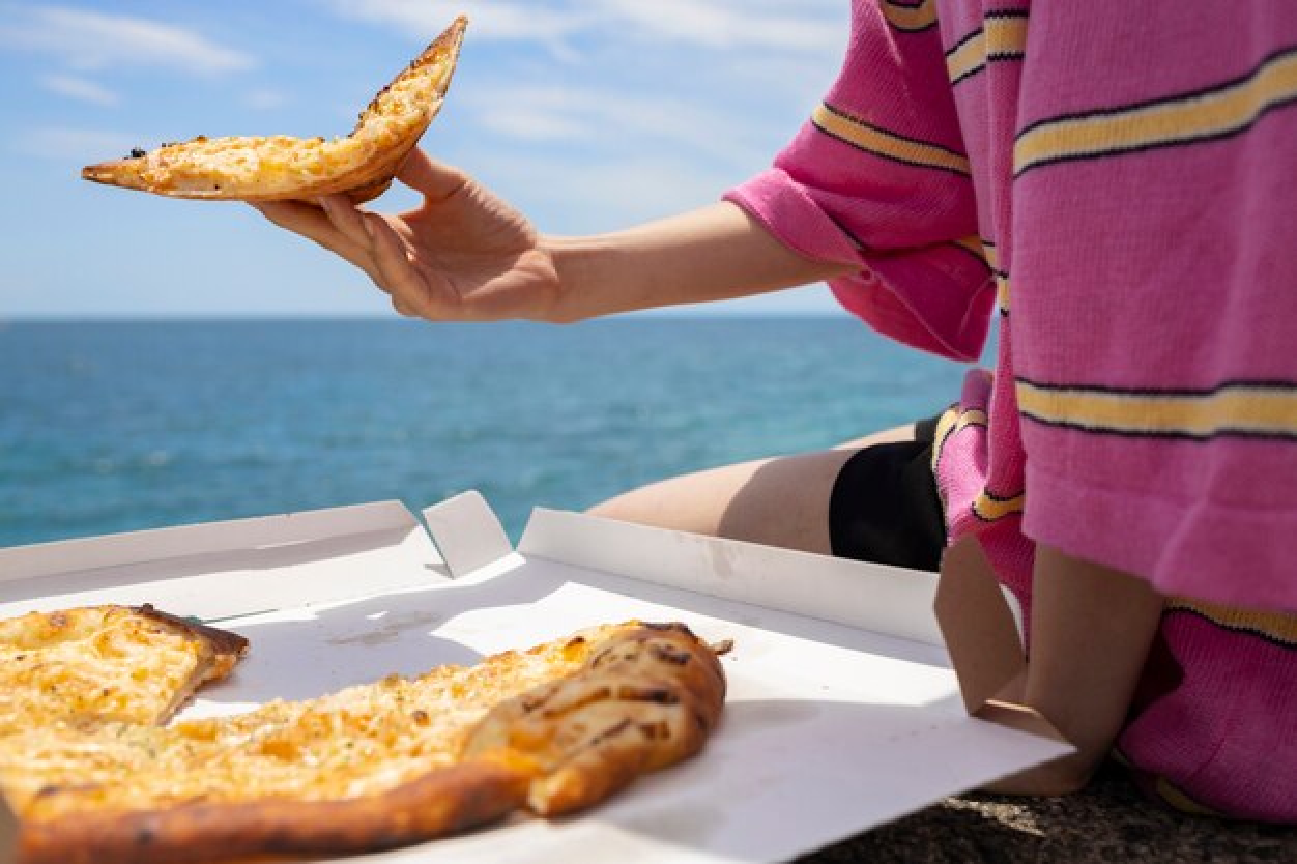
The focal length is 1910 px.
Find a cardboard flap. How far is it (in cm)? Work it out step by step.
Location: (742, 570)
Endpoints: (527, 529), (933, 616)
Size in pixels = sqrt((933 - 527)^2 + (616 - 529)^2) = 415 px
Actual size ≈ 22.5 cm
Distance from the camera = focal length * actual size / size in pixels = 1910 * 22.5 / 415 = 103.6 cm
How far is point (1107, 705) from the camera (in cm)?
84.4
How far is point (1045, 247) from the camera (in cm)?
81.7
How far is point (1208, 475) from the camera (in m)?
0.765
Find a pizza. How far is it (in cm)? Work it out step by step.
Location: (293, 154)
Endpoints: (85, 179), (442, 100)
Size in pixels = sqrt((442 - 85)^2 + (179 - 100)^2) = 366 px
Actual size ≈ 19.4 cm
Distance from the camera = focal length * actual size / size in pixels = 1910 * 19.4 / 366 = 101.2 cm
